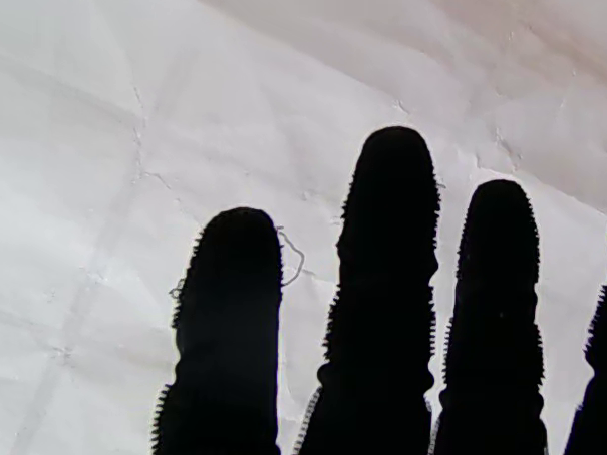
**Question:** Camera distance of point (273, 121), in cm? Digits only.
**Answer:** 24.9

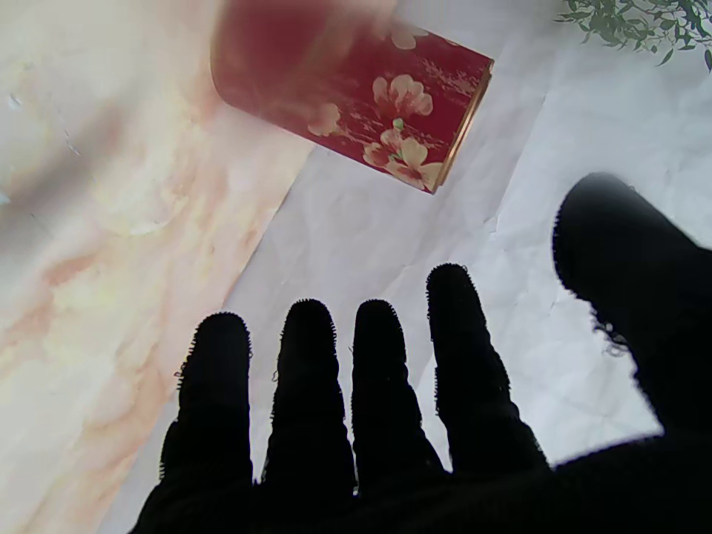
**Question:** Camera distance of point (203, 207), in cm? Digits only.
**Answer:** 35.5

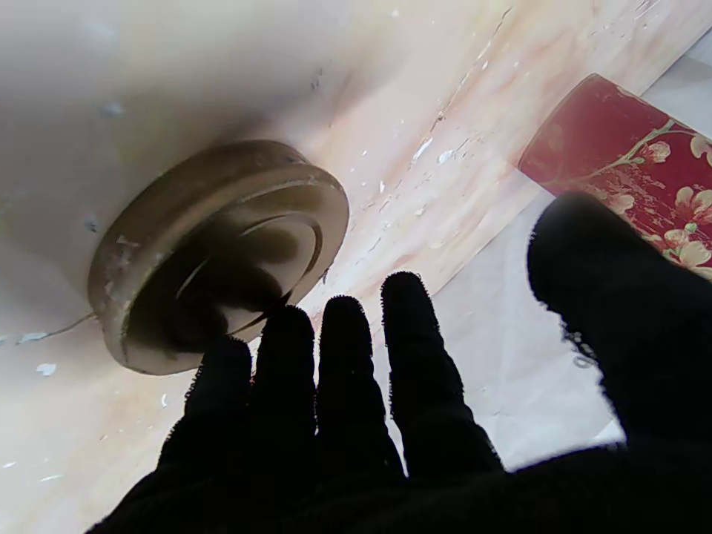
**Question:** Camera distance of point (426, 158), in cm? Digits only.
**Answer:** 23.1

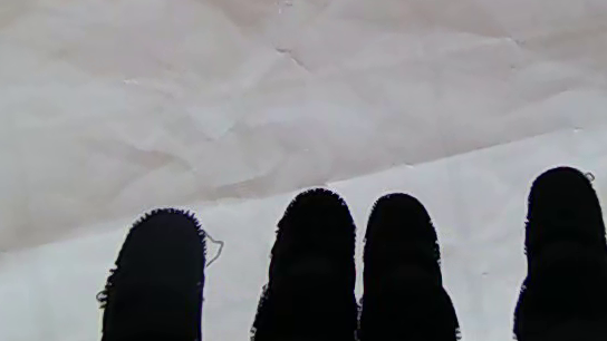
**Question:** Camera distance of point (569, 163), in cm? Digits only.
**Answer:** 39.2

